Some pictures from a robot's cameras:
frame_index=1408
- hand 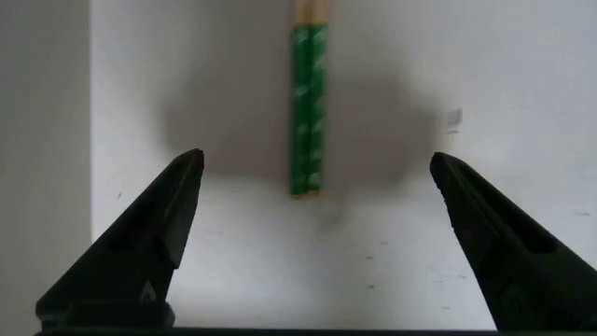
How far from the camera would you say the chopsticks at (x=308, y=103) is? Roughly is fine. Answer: 14 cm.
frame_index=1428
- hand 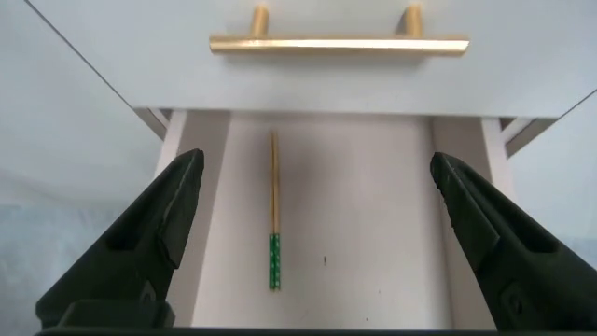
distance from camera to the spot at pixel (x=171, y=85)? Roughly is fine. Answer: 27 cm.
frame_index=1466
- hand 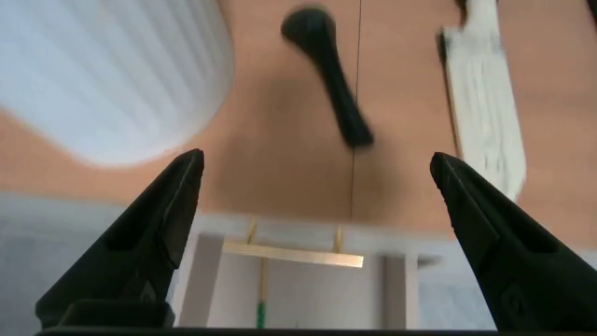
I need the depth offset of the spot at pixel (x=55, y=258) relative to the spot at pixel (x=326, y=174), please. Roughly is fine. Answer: 78 cm.
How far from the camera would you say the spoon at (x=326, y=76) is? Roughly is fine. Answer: 27 cm.
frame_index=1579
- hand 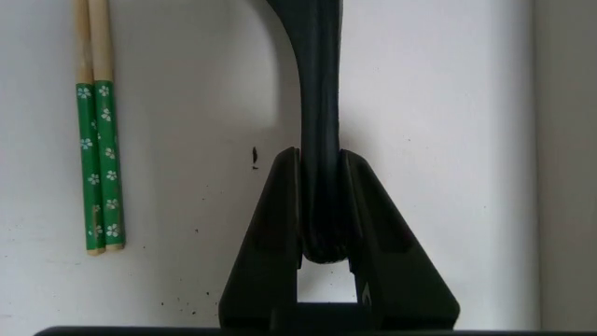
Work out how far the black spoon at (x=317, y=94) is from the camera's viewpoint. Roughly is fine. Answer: 13 cm.
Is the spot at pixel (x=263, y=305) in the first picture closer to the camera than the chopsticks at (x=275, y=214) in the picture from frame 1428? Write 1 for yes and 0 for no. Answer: 1
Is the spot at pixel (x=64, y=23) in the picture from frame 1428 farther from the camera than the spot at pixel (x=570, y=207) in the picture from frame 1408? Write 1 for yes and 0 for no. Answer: 1
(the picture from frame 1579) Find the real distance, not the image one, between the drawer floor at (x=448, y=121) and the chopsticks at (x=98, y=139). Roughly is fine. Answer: 18 cm.
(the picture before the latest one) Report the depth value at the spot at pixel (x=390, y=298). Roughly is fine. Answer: 53 cm.
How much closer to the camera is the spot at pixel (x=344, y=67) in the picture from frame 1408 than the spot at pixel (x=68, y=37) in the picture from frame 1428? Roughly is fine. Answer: 9 cm.
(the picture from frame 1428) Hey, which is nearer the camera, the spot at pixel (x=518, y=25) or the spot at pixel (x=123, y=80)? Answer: The spot at pixel (x=518, y=25).
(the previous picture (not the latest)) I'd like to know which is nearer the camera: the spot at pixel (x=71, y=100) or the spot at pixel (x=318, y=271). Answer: The spot at pixel (x=71, y=100).
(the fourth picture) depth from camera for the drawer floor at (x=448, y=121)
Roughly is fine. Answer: 17 cm.
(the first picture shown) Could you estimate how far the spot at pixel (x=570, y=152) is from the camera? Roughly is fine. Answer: 15 cm.
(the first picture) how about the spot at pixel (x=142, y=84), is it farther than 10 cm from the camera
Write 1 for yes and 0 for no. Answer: 1
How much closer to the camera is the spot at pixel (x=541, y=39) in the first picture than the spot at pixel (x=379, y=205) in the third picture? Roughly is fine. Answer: 10 cm.
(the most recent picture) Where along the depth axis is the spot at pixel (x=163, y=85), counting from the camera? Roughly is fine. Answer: 15 cm.
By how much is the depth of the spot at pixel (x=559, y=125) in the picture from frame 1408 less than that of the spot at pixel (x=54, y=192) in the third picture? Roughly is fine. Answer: 10 cm.
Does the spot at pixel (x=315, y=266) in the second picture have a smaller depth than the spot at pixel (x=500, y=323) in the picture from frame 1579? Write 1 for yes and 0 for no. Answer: 0
